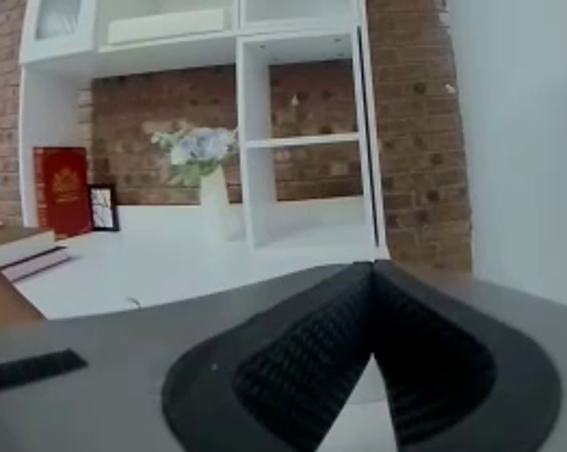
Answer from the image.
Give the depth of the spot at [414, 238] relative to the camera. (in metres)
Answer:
1.021 metres
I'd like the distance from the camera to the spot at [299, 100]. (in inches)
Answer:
38.7 inches
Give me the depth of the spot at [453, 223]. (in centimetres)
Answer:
98.3 centimetres
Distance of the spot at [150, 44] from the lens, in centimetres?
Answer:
73.8 centimetres
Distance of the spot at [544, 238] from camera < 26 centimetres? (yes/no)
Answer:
no
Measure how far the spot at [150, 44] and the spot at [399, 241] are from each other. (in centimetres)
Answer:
91.2 centimetres
